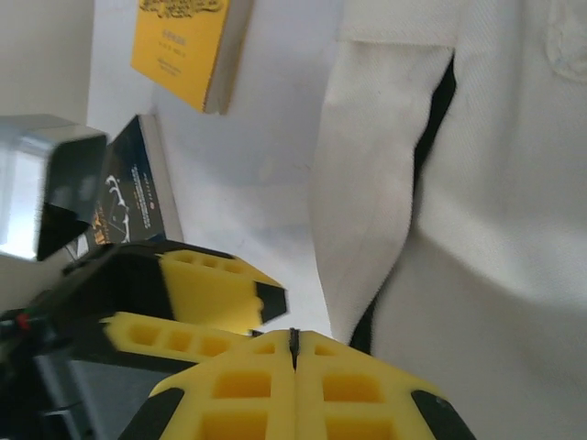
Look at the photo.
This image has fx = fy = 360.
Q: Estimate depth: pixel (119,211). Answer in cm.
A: 38.1 cm
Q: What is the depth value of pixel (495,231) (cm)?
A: 12.6 cm
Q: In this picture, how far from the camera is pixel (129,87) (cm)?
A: 37.1 cm
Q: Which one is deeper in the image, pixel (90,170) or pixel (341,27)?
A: pixel (341,27)
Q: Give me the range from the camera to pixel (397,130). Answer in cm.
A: 14.6 cm
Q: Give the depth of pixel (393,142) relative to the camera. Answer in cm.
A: 14.8 cm
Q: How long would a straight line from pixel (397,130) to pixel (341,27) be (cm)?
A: 5.9 cm
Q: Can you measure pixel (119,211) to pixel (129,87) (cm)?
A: 13.0 cm
